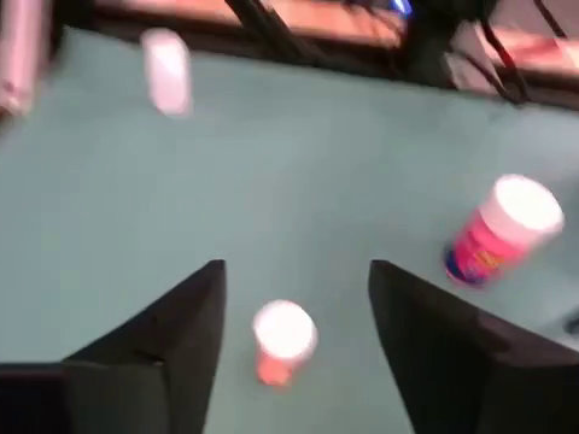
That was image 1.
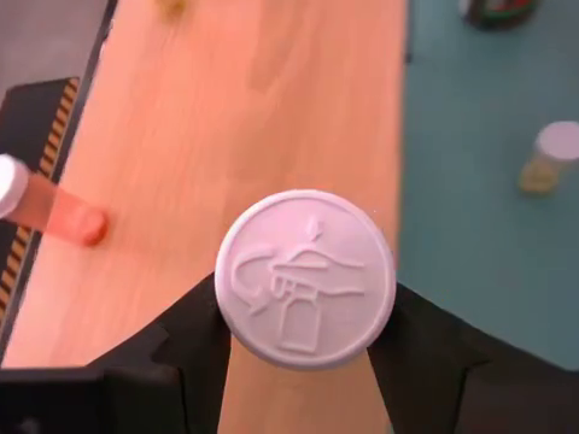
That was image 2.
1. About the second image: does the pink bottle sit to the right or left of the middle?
left
